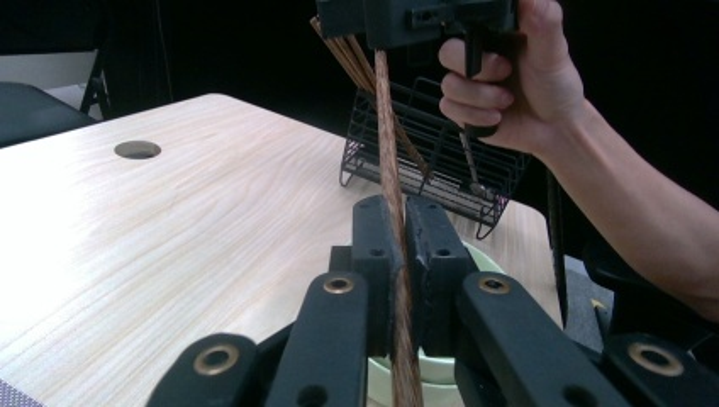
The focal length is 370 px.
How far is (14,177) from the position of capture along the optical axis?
35.5 centimetres

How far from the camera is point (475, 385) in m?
0.07

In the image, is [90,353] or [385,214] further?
[90,353]

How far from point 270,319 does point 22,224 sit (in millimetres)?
228

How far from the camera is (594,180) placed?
289 millimetres

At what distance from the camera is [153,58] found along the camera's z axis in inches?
54.44

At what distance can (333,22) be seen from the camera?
23.1 cm

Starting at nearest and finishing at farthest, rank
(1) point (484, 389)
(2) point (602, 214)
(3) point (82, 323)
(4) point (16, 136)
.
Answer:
(1) point (484, 389) < (3) point (82, 323) < (2) point (602, 214) < (4) point (16, 136)

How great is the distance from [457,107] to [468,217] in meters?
0.23

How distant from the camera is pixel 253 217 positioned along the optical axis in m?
0.39

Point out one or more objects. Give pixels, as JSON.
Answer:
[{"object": "stick", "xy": [395, 211]}]

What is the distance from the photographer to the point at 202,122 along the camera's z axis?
1.808 feet

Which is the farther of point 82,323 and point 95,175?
point 95,175

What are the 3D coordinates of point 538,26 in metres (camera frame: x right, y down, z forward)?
(0.105, -0.105, 0.216)

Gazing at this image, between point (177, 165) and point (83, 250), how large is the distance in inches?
6.37

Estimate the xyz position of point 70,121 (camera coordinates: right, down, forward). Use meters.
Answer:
(-0.721, -0.204, 0.906)

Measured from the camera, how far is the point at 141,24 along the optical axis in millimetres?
1306

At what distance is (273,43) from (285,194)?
3.020 feet
